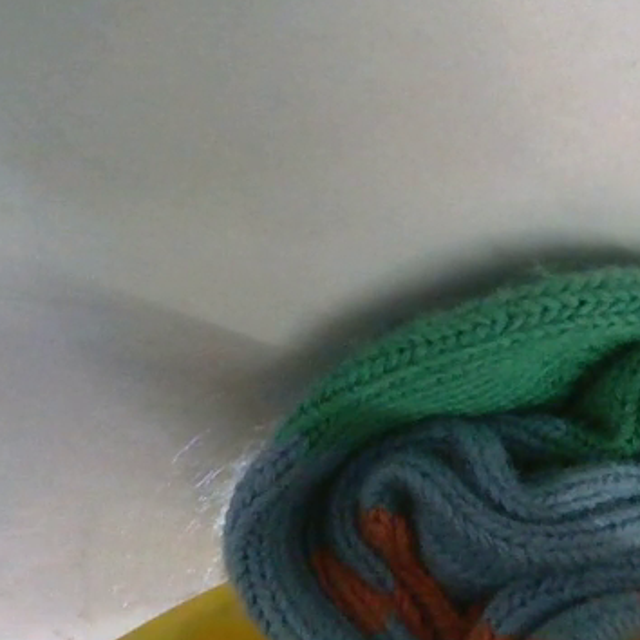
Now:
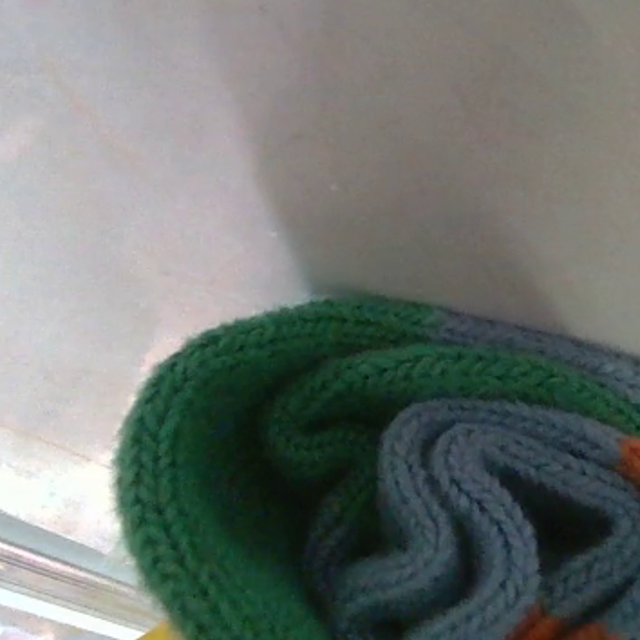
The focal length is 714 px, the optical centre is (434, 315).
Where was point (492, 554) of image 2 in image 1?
moved
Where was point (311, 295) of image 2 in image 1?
moved
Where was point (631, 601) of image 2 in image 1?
on the gripper
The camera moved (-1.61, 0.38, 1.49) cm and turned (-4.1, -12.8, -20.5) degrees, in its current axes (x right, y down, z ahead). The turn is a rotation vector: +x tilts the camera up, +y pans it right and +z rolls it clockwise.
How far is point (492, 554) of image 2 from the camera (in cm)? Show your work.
In image 1: it moved, so can't triangulate
Estimated depth ≈ 5.6 cm
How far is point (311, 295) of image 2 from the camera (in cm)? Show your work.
In image 1: it moved, so can't triangulate
Estimated depth ≈ 6.1 cm
